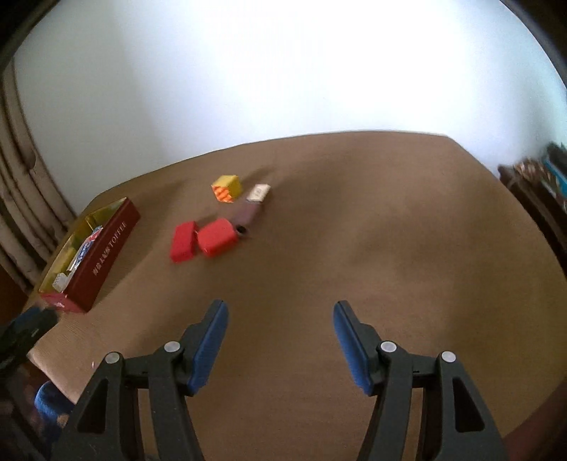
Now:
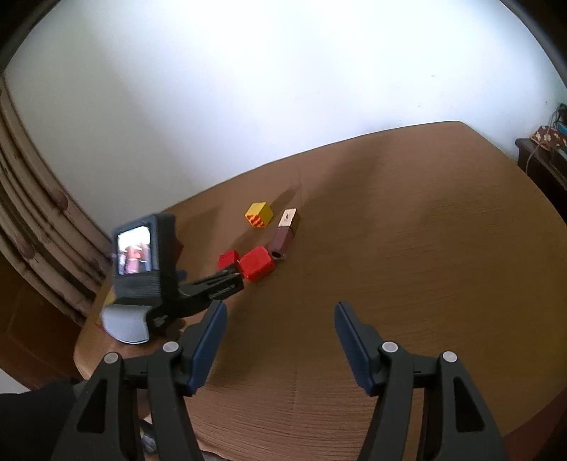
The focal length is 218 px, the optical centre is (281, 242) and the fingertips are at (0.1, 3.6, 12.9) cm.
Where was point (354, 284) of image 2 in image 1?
[330, 270]
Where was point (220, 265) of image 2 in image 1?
[176, 237]
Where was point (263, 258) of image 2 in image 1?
[225, 232]
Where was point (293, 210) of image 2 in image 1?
[267, 186]
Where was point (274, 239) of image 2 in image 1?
[241, 213]
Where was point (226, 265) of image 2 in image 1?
[182, 236]
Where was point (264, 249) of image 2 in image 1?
[228, 222]
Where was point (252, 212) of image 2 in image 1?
[220, 183]
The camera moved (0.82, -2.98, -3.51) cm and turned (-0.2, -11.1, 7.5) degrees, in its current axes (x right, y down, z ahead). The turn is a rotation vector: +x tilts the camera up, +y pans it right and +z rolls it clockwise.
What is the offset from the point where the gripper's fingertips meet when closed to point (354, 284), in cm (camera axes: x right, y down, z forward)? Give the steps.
Match in image 1: (330, 270)
Lens distortion: too large to triangulate
Estimated depth ≈ 22.8 cm
Right of the camera ≈ 8.1 cm
Down from the camera ≈ 4.6 cm
Offset = (right, down, depth) − fingertips = (8.1, 4.6, 22.8) − (0.1, 3.6, 12.9) = (8.0, 1.0, 9.9) cm
Between the fingers? no
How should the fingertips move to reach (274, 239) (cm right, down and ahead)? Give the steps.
Match in image 1: (241, 213)
Lens distortion: small
Corrected for the turn = (241, 213) rotated by (0.2, 11.1, -7.5) degrees = (280, 215)
Shift in y = 215 − 239 = -24 px
Pixels from centre = 215 − 242 = -27 px
Depth = (focal length × move down − pixels from centre × move ahead) / shift = (218 × (-2.98) − (-27) × (-3.51)) / (-24) = (-649.64 − 94.77) / (-24) = -744.41 / (-24) = 31.0 cm
Right of the camera = (x − centre x) × depth / focal length = (274 − 281) × 31.0 / 218 = -1.0 cm
Down from the camera = (y − centre y) × depth / focal length = (239 − 242) × 31.0 / 218 = -0.4 cm
Offset = (right, down, depth) − fingertips = (-1.0, -0.4, 31.0) − (0.1, 3.6, 12.9) = (-1.1, -4.0, 18.1) cm
Between the fingers? no
